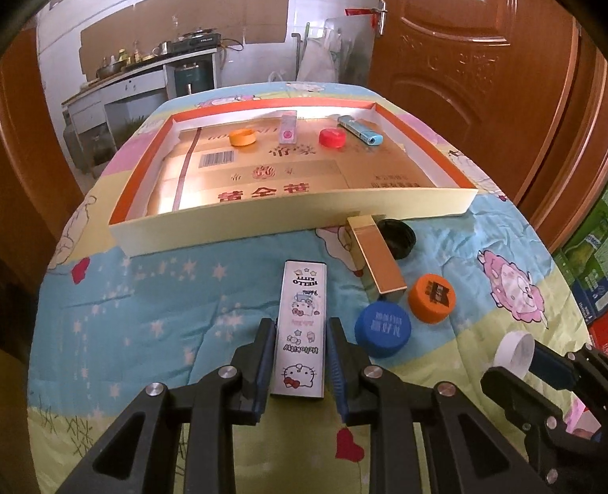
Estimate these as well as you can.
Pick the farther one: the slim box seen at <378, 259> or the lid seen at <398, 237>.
the lid
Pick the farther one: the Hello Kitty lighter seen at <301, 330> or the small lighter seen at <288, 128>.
the small lighter
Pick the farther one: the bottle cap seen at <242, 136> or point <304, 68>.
point <304, 68>
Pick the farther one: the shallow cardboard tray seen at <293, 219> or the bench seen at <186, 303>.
the shallow cardboard tray
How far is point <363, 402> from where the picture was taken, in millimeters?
about 65 mm
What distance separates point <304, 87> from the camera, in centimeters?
about 48.2 cm
